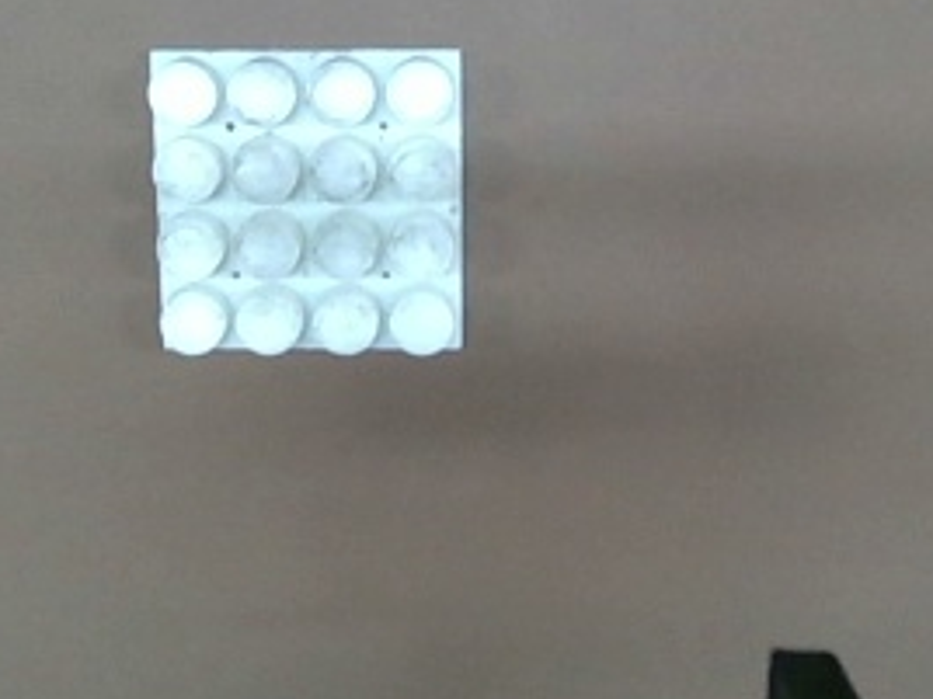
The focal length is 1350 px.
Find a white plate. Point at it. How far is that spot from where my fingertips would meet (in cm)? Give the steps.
Where the fingertips would meet: at (383, 676), depth ≈ 16.4 cm
White plate: at (308, 206), depth ≈ 55.6 cm
Forward = object depth − fingertip depth = 55.6 − 16.4 = 39.2 cm
Right of the fingertips ≈ -5.7 cm
Down from the fingertips ≈ -5.1 cm
Straight-line distance = √(forward² + right² + down²) = √(39.2² + (-5.7)² + (-5.1)²) = 39.9 cm
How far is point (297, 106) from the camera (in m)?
0.551
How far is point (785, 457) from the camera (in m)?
0.587
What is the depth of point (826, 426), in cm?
58.4
